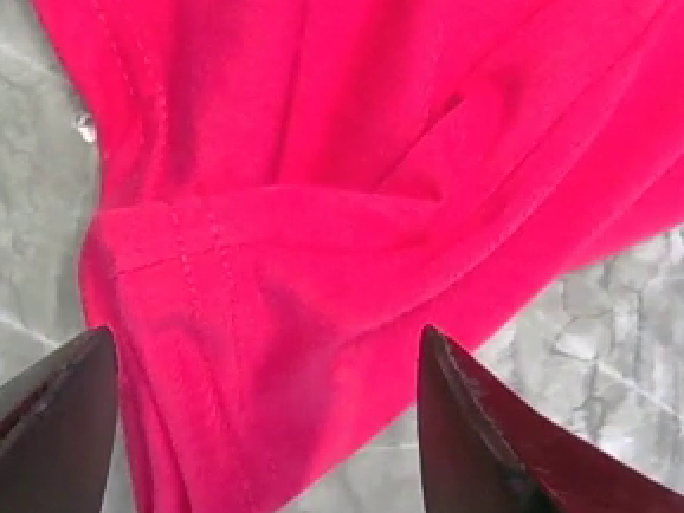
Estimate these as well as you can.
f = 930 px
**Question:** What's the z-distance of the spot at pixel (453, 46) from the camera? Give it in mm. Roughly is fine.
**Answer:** approx. 208mm

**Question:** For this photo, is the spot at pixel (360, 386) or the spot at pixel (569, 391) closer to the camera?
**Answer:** the spot at pixel (360, 386)

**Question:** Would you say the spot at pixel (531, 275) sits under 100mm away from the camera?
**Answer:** nope

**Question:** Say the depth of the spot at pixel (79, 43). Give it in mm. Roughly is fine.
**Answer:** approx. 189mm

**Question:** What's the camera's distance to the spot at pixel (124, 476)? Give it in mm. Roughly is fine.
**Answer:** approx. 210mm

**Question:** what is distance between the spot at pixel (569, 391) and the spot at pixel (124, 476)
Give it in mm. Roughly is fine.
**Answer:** approx. 109mm

